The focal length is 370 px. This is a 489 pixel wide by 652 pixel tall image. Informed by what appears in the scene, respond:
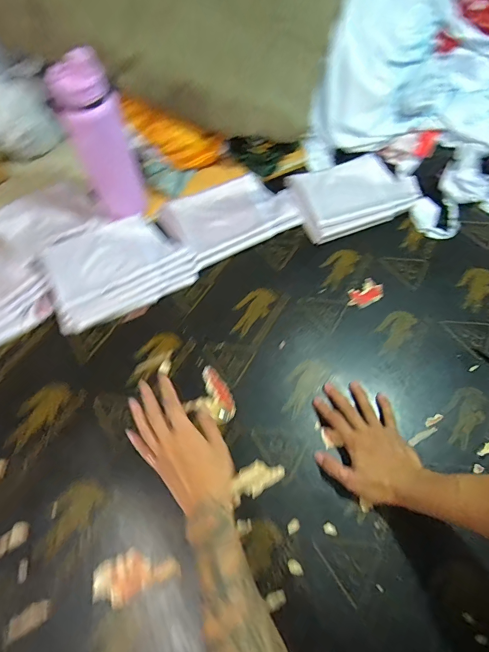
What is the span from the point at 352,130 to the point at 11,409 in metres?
0.878

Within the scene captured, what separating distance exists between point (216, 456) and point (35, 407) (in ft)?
1.117

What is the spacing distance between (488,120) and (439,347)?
479 mm

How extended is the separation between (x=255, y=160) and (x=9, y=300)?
0.580 metres

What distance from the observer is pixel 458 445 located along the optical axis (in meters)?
0.579

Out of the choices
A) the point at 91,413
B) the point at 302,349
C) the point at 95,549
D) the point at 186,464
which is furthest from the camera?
the point at 302,349

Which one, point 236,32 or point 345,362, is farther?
point 236,32

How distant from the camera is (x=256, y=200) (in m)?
0.815

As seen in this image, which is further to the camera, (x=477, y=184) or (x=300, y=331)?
(x=477, y=184)

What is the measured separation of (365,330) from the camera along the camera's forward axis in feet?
2.245

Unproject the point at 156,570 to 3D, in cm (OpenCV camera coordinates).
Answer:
(-11.8, 32.7, 50.2)

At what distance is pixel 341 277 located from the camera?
742 millimetres

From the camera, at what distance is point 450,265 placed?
2.467 feet

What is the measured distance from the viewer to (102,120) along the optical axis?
0.596 metres

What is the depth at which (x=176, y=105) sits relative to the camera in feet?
2.482

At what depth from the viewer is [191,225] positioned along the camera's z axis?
772mm

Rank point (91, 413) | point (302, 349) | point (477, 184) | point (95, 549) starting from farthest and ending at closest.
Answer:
point (477, 184) → point (302, 349) → point (91, 413) → point (95, 549)

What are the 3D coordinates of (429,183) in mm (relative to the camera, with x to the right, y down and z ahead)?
(405, -313, 822)

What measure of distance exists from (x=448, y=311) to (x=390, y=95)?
0.468 metres

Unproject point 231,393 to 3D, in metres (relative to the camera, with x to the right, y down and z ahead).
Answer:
(-0.022, 0.110, 0.615)

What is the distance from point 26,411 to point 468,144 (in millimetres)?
985

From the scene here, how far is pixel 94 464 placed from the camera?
55.9cm

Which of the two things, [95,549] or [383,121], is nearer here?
[95,549]
